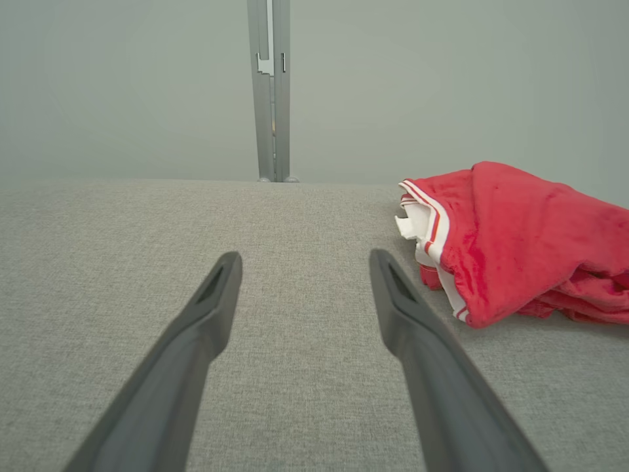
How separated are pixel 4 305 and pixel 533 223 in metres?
0.415

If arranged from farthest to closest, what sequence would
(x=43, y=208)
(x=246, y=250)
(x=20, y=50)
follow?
1. (x=20, y=50)
2. (x=43, y=208)
3. (x=246, y=250)

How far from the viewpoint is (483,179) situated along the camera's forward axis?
0.304 metres

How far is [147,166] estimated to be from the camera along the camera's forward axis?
0.744 metres

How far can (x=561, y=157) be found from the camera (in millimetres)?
768

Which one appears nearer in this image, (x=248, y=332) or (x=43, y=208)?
(x=248, y=332)

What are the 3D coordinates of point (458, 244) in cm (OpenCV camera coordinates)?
(10.7, 0.6, 24.8)

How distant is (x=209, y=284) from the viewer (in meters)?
0.092

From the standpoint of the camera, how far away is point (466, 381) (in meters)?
0.066

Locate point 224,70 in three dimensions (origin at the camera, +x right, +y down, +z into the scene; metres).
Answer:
(-0.182, -0.337, 0.644)

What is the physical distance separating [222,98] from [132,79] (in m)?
0.190

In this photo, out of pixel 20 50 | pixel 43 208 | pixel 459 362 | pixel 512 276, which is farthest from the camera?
pixel 20 50

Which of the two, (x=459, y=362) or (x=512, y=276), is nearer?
(x=459, y=362)

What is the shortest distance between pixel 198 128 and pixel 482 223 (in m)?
0.635

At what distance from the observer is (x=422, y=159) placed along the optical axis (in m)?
0.762

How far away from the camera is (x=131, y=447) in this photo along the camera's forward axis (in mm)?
52

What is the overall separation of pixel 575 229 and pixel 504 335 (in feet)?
0.305

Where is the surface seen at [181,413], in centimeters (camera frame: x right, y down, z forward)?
(-2.6, 3.6, 6.3)

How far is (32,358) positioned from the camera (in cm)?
19.9

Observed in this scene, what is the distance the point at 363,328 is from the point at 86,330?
199 mm

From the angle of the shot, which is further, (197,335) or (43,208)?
(43,208)

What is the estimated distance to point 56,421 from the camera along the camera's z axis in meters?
0.171

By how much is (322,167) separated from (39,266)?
59.8cm
